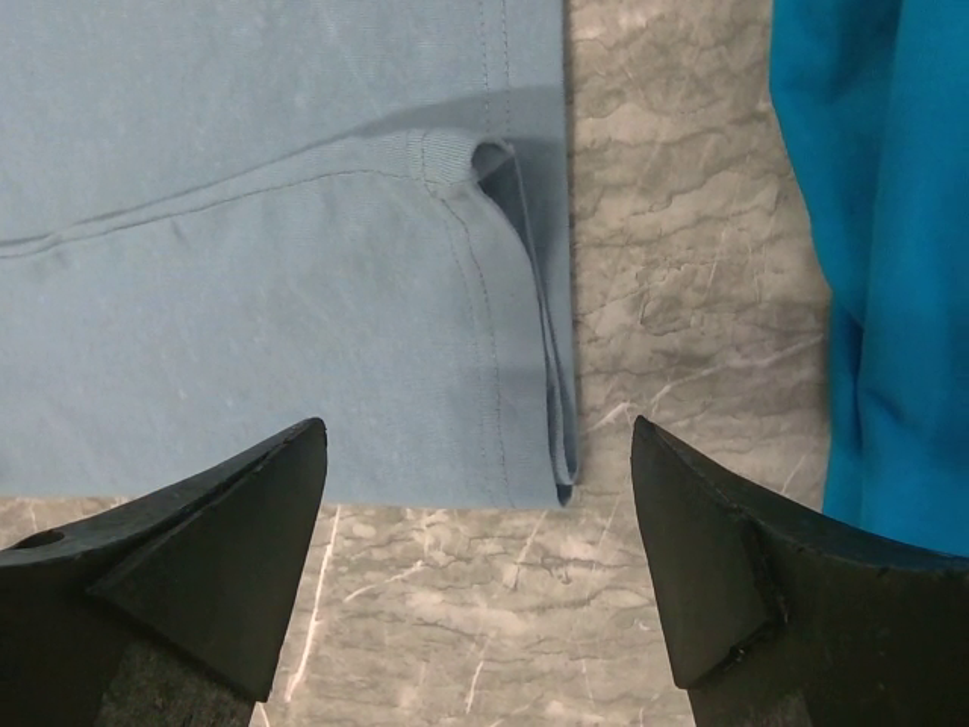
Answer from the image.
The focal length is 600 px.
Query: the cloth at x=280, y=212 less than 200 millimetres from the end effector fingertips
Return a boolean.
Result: true
